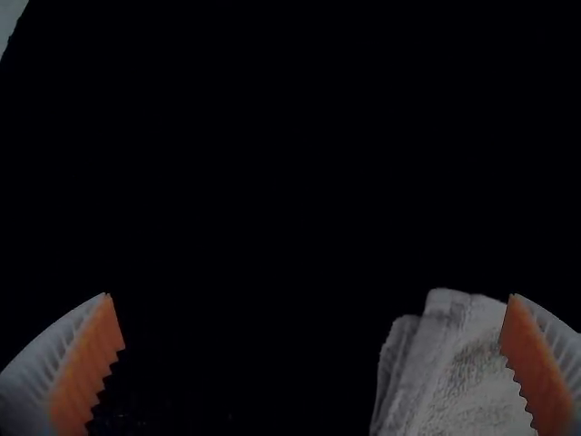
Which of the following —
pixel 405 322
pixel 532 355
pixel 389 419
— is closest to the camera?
pixel 532 355

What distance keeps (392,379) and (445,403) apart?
1.09 inches

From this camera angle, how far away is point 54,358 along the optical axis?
0.304ft

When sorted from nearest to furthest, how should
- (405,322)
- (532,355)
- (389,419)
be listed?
(532,355) < (389,419) < (405,322)

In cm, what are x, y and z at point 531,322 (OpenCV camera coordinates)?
(5.2, 2.3, 10.9)

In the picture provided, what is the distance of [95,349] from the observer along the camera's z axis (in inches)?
4.20

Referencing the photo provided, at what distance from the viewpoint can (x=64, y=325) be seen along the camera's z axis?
0.10 metres

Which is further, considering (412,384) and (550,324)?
(412,384)

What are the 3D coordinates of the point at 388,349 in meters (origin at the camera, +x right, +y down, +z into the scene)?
(0.034, 0.059, 0.236)

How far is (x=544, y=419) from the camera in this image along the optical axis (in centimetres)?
9.4

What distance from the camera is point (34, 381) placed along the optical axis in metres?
0.09

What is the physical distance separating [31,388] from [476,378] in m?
0.19

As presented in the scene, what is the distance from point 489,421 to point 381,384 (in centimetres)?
5.7

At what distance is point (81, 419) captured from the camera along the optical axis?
94mm

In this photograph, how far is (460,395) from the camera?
0.676 feet

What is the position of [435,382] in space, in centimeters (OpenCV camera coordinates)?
(5.2, 6.8, 20.6)

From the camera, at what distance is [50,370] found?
0.293ft

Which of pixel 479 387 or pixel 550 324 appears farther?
pixel 479 387

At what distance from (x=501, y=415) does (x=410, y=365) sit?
0.06 m

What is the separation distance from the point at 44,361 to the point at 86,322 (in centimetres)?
1.8

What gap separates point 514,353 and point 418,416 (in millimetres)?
96

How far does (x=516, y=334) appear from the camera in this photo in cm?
11.6

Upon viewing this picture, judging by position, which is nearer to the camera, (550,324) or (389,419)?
(550,324)
